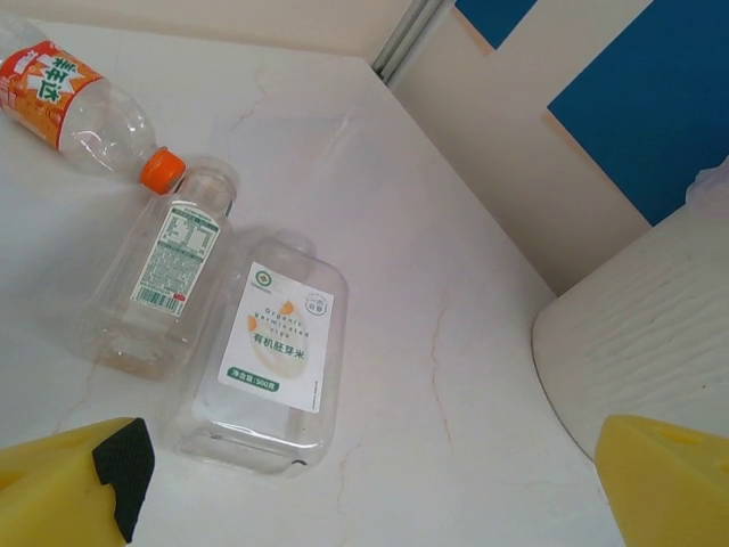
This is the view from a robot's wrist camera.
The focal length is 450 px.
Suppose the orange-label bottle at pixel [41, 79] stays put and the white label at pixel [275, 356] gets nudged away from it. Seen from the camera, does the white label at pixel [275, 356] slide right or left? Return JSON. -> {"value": "right"}
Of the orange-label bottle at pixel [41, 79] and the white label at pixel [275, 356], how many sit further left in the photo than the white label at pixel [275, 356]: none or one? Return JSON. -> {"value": "one"}
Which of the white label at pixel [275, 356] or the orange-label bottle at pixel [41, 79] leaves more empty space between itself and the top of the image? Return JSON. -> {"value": "the white label"}
